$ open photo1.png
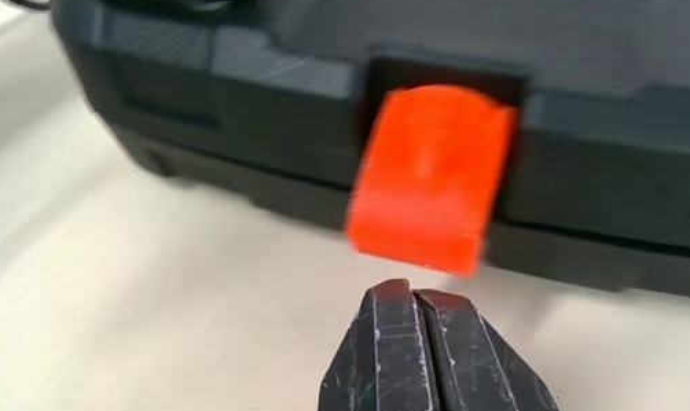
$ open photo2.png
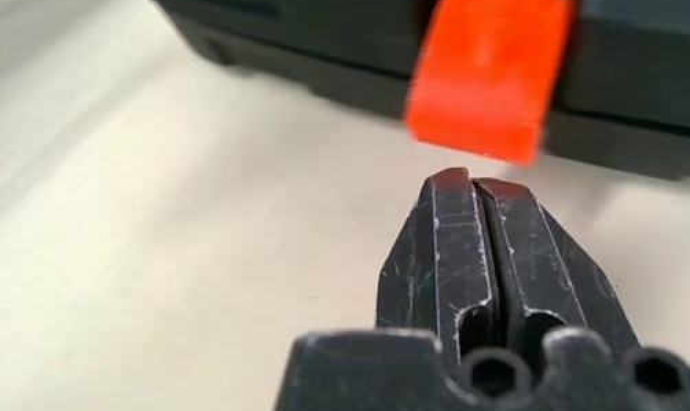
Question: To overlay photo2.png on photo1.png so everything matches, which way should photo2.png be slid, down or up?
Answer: down

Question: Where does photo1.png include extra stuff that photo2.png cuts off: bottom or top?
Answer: top

